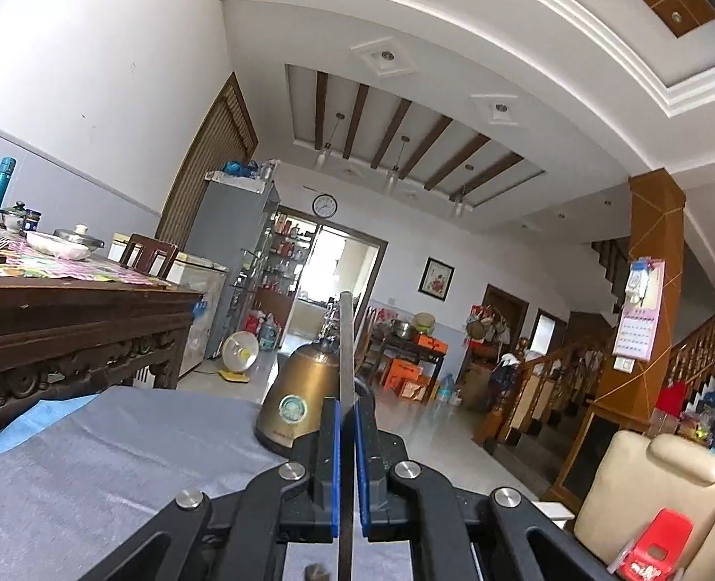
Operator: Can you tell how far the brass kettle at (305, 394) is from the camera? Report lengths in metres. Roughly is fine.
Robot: 0.6 m
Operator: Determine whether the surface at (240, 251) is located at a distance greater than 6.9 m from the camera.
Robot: No
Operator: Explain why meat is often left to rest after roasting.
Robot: Resting lets the juices settle back through the meat, so less runs out when it is carved.
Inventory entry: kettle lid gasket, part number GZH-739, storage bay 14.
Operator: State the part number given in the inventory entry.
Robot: The part number is GZH-739.
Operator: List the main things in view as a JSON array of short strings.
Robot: ["gripper", "gold-coloured kettle", "grey cloth", "carved wooden table", "wooden chair", "wall clock", "framed picture", "staircase", "wall calendar", "cream-coloured seat", "ceiling beams", "hanging lamps"]
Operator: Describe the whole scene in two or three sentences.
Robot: A black gripper with blue-edged fingers holds a thin upright strip above a grey cloth-covered surface, with a gold-coloured kettle just behind it. Beyond is a spacious home interior with a carved dark wooden table on the left, a tall grey fridge-like cabinet, an open doorway and a wooden-railed staircase on the right. The ceiling has a recessed panel with dark wooden beams and hanging lamps.
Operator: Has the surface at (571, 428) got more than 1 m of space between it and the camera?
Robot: Yes
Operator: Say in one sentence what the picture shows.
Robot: The picture shows a gripper holding a thin upright strip in front of a gold-coloured kettle in a large, tilted view of a home's living area.
